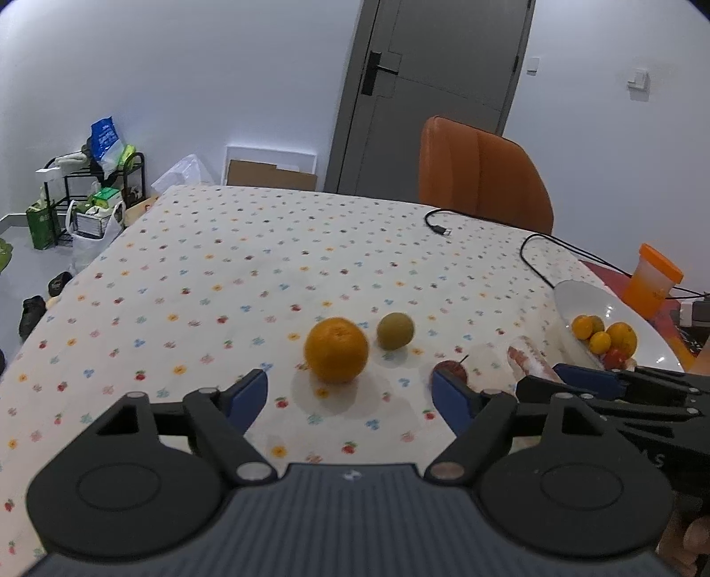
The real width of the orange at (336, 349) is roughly 36 millimeters.
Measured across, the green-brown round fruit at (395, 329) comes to 26 millimeters.
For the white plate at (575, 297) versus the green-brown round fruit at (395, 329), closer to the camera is the green-brown round fruit.
